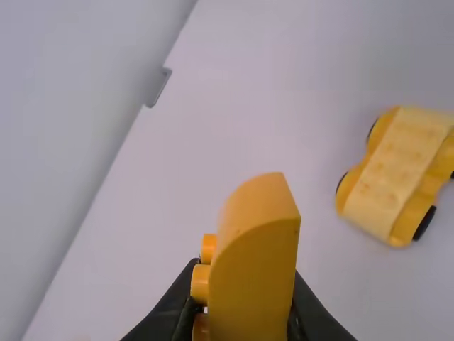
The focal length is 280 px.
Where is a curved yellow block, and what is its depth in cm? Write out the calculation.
Location: (251, 277)
Edges: (214, 253), (295, 262)
Size in the image = √((295 − 214)² + (262 − 253)²) = 81 px
True size ≈ 1.9 cm
Depth = focal length × true size / size in the image = 280 × 1.9 / 81 = 6.6 cm
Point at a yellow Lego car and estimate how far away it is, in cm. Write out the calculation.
Location: (386, 195)
Edges: (367, 232), (438, 112)
Size in the image = √((438 − 367)² + (232 − 112)²) = 139 px
True size ≈ 9.1 cm
Depth = focal length × true size / size in the image = 280 × 9.1 / 139 = 18.3 cm
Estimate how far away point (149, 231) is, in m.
0.351
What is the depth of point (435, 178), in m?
0.176
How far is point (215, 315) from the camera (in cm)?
6.7
